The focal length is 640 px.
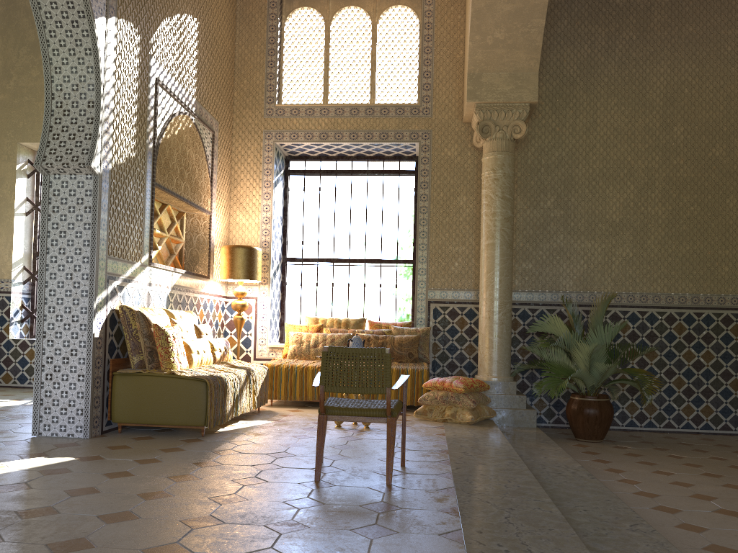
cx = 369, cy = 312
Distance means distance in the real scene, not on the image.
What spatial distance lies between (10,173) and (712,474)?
13.5 m

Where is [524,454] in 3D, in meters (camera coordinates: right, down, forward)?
(1.99, 1.83, 8.19)

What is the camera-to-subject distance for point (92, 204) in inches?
295

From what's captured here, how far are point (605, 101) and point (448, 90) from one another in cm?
293

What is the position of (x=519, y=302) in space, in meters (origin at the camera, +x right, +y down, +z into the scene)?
(2.81, -0.19, 11.94)

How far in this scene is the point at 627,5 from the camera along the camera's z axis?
11.9 metres

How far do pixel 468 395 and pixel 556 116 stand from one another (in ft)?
19.2

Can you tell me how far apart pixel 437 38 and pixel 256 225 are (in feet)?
16.4

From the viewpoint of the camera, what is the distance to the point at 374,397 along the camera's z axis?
35.3ft

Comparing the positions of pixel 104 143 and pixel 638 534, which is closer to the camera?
pixel 638 534

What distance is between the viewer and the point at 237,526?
4.35m

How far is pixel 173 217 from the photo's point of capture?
1043 centimetres

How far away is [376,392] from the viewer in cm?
570

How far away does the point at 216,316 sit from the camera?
11.9 meters

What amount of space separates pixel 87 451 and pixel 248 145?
295 inches

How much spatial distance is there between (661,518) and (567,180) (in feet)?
24.1

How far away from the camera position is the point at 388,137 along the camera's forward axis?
483 inches

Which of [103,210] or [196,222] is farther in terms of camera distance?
[196,222]

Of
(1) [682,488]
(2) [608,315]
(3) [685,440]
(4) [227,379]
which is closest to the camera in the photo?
(1) [682,488]

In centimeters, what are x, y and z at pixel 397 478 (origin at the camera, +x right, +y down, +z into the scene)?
(26, 154, 589)

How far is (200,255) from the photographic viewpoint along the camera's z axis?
11221 mm

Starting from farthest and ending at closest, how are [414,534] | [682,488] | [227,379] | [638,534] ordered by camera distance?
[227,379] → [682,488] → [638,534] → [414,534]

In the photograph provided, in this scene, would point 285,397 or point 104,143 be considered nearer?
point 104,143
